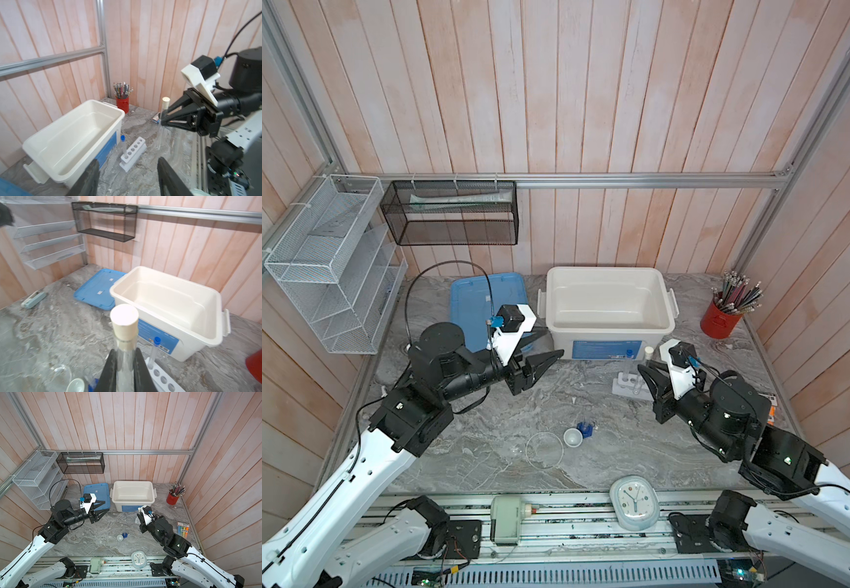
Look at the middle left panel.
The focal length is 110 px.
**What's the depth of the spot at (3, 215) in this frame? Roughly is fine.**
12 cm

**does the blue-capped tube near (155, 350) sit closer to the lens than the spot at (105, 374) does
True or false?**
false

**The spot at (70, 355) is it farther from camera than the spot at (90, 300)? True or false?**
false

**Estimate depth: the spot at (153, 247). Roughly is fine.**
61 cm

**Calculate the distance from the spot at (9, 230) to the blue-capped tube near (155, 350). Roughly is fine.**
72 cm

